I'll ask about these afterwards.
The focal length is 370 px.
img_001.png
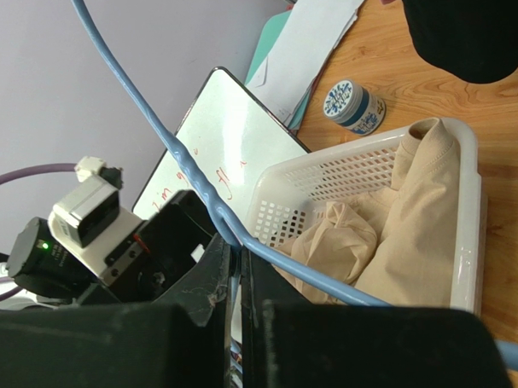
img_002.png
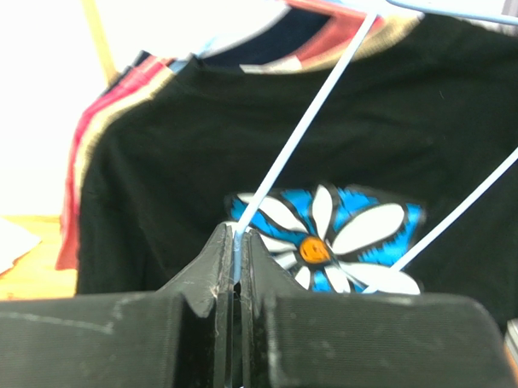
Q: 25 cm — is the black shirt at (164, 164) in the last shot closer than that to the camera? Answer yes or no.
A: no
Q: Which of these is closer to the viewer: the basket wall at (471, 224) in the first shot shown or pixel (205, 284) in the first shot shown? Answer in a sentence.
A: Of the two, the basket wall at (471, 224) in the first shot shown and pixel (205, 284) in the first shot shown, the one nearest the camera is pixel (205, 284) in the first shot shown.
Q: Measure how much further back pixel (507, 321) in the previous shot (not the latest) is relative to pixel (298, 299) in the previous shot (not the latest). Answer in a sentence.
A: The distance from the camera to pixel (507, 321) in the previous shot (not the latest) exceeds that to pixel (298, 299) in the previous shot (not the latest) by 27.3 cm.
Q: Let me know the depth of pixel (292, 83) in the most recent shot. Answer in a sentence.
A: The camera sees pixel (292, 83) in the most recent shot at a depth of 29.4 cm.
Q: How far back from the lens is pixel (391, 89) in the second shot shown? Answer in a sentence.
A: The depth of pixel (391, 89) in the second shot shown is 29.5 cm.
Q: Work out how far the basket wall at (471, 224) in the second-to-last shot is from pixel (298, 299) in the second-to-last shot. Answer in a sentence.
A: Pixel (298, 299) in the second-to-last shot lies at a distance from the basket wall at (471, 224) in the second-to-last shot of about 27.3 cm.
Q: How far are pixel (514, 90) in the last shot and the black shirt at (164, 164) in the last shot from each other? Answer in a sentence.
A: The Euclidean distance from pixel (514, 90) in the last shot to the black shirt at (164, 164) in the last shot measures 29.7 cm.
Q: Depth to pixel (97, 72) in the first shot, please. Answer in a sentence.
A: From the look of it, pixel (97, 72) in the first shot is 80.0 cm from the camera.
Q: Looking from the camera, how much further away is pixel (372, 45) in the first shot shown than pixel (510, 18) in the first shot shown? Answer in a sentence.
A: With pixel (510, 18) in the first shot shown set to zero depth, pixel (372, 45) in the first shot shown sits at 33.5 cm.
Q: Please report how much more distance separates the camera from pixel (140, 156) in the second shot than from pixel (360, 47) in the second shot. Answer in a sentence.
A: Seen from the camera, pixel (140, 156) in the second shot lies further off than pixel (360, 47) in the second shot by about 5.5 cm.
